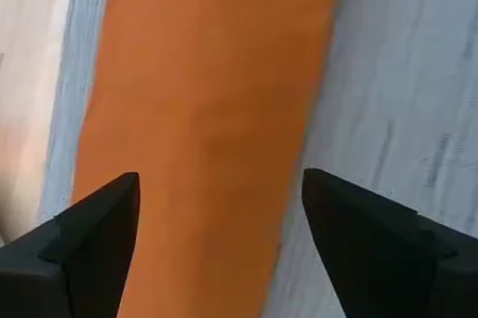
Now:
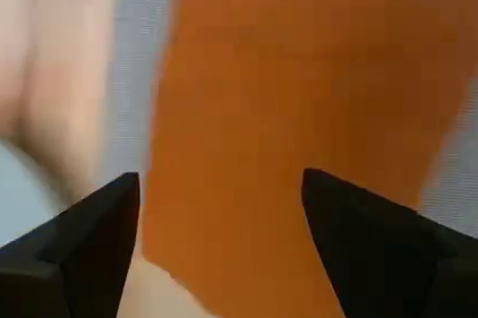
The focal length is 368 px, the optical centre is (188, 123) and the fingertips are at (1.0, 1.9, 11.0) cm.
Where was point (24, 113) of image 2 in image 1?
out of view
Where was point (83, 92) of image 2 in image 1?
[30, 143]
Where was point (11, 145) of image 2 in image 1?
out of view
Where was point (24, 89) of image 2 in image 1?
out of view
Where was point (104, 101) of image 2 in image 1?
[47, 151]
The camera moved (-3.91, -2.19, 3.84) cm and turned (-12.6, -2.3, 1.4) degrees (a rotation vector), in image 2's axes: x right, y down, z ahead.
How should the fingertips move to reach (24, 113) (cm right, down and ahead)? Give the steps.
Match in image 1: out of view, so can't triangulate
Depth by eye ≈ 26.6 cm
Right of the camera = (x - centre x) · depth / focal length = (24 - 188) · 26.6 / 368 = -11.9 cm
Down from the camera = (y - centre y) · depth / focal length = (113 - 123) · 26.6 / 368 = -0.7 cm
Offset = (right, down, depth) - fingertips = (-11.9, -0.7, 26.6) - (1.0, 1.9, 11.0) = (-12.9, -2.6, 15.6) cm
Between the fingers? no
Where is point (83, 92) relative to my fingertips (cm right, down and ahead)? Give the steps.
Match in image 1: (30, 143)
Lens distortion: small
With the camera's turn undone = (30, 143) rotated by (12.6, 2.3, -1.4) degrees = (45, 66)
Disparity in x = 45 - 83 = -38 px
Pixels from centre = 45 - 188 = -143 px
Depth = (focal length · move right - pixels from centre · move ahead) / disparity = (368 · (-3.91) - (-143) · 3.84) / (-38) = (-1438.88 - (-549.12)) / (-38) = -889.76 / (-38) = 23.4 cm
Right of the camera = (x - centre x) · depth / focal length = (83 - 188) · 23.4 / 368 = -6.7 cm
Down from the camera = (y - centre y) · depth / focal length = (92 - 123) · 23.4 / 368 = -2.0 cm
Offset = (right, down, depth) - fingertips = (-6.7, -2.0, 23.4) - (1.0, 1.9, 11.0) = (-7.7, -3.9, 12.4) cm
Between the fingers? no
